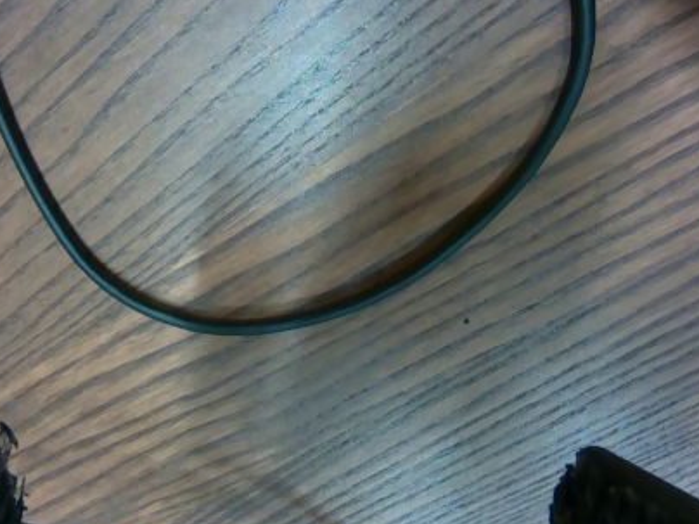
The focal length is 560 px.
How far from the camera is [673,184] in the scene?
0.501 ft

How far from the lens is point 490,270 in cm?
16.1

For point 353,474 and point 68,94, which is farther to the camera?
point 353,474

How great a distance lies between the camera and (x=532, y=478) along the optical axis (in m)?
0.176

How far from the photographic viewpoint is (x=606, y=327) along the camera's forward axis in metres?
0.163

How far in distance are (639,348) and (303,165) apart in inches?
4.22

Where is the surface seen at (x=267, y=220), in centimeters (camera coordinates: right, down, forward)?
(-2.4, -1.2, 16.1)

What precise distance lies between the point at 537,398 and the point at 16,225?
0.548 ft

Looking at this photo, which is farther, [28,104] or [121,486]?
[121,486]

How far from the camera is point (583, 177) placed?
15.4cm

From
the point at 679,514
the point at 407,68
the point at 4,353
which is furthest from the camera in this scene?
the point at 4,353

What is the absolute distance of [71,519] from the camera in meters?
0.193

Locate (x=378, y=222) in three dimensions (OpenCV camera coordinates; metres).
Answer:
(0.008, -0.011, 0.160)

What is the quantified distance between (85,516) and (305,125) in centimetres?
15.7

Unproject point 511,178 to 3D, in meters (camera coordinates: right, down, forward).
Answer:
(0.043, -0.022, 0.154)

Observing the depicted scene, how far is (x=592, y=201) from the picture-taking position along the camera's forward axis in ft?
0.509

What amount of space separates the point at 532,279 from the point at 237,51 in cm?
10.2

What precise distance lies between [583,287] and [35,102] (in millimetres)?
165

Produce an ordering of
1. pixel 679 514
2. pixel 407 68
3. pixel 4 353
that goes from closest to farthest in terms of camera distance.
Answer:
pixel 679 514, pixel 407 68, pixel 4 353

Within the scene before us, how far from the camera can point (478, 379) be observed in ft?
0.556

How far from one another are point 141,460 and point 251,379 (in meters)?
0.052

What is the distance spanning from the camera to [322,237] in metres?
0.162

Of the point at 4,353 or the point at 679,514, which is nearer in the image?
the point at 679,514
